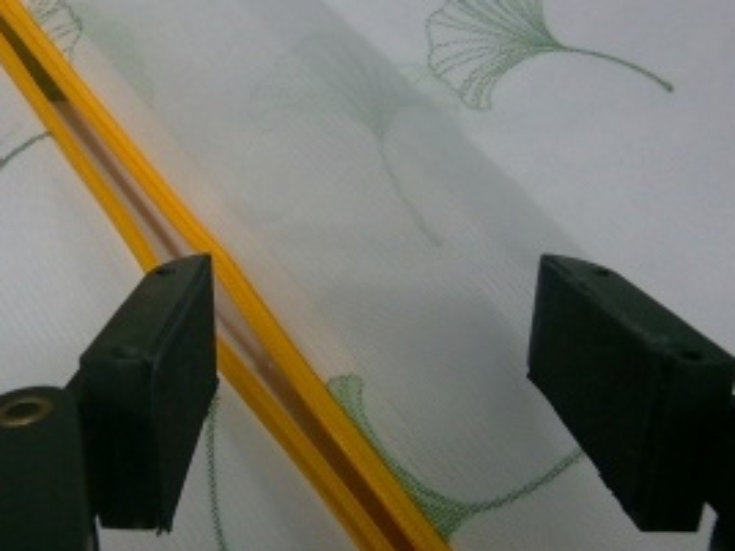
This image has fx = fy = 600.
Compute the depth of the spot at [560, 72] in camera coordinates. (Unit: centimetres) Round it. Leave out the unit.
16
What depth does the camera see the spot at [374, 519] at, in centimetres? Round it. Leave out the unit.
11
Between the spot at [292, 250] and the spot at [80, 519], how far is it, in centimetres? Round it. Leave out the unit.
9
